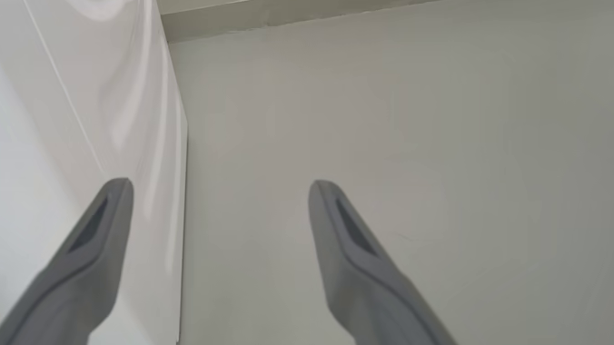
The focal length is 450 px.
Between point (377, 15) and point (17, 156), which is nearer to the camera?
point (17, 156)

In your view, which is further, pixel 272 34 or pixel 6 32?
pixel 272 34

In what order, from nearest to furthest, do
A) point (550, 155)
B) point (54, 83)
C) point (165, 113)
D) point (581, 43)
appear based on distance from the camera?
1. point (54, 83)
2. point (165, 113)
3. point (550, 155)
4. point (581, 43)

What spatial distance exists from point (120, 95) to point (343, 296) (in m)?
0.330

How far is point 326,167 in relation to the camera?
0.672 metres

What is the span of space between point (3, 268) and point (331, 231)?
0.283 meters

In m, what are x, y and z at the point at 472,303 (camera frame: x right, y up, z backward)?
(0.166, -0.133, -0.522)

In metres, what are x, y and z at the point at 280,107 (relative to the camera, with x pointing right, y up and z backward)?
(-0.046, 0.111, -0.771)

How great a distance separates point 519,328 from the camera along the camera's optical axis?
50.3 centimetres

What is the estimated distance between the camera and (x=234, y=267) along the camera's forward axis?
21.85 inches

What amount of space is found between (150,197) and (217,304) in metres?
0.163

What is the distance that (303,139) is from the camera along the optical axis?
718mm

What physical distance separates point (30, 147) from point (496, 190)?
567mm

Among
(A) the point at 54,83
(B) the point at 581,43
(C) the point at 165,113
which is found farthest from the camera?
(B) the point at 581,43

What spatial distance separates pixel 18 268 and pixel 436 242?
453 millimetres

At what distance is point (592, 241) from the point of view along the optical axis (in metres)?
0.572

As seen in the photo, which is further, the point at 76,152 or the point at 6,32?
the point at 76,152

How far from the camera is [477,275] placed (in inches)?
21.46

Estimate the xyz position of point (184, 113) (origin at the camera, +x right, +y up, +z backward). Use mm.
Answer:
(-213, 101, -756)

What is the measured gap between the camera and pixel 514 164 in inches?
26.10

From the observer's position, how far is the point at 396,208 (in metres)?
0.615

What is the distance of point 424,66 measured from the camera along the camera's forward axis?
83.4 cm

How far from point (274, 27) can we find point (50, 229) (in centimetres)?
79.1
